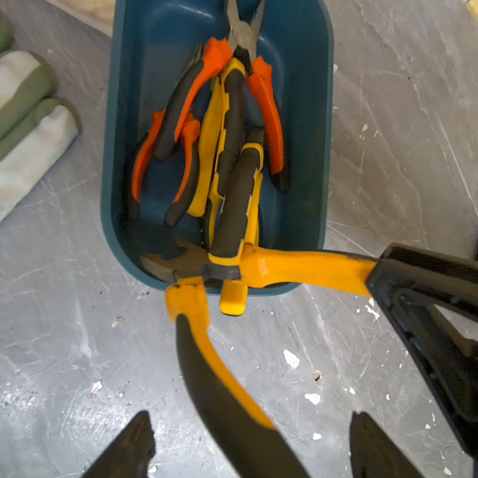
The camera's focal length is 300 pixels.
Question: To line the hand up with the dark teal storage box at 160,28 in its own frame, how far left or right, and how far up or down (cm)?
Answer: The gripper should go 7.5 cm left and 13.7 cm up.

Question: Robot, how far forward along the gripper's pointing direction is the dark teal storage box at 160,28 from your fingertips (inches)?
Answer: Around 9.8 in forward.

